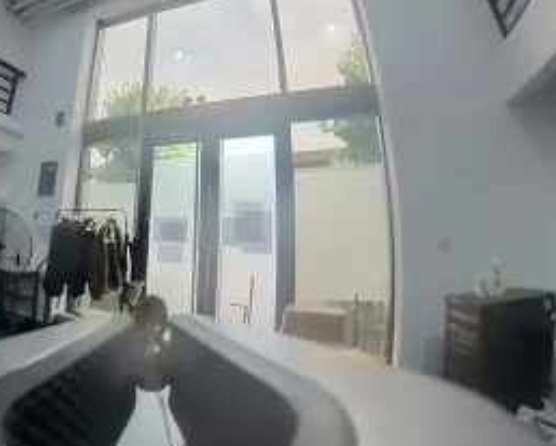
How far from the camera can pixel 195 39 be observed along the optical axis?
11.792 ft

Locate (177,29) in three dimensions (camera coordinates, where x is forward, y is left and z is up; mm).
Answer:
(3643, 1176, 2548)

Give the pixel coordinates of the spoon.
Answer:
(149, 341)

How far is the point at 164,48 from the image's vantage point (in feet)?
11.910

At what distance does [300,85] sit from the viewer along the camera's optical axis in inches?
132.70

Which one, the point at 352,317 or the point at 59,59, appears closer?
the point at 352,317

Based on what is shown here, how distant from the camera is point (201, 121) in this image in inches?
134.79

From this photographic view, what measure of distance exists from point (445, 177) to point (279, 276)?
1.727 metres

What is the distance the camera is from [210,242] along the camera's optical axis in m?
3.368

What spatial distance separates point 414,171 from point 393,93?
743mm

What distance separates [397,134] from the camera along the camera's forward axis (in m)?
2.998

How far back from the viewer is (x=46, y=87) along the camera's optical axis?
346.7 centimetres

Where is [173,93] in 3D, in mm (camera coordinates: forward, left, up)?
(3545, 1188, 1550)

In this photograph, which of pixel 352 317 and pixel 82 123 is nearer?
pixel 352 317

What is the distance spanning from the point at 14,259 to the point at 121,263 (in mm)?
1535

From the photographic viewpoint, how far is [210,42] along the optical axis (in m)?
3.561

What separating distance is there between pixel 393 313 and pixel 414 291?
304mm
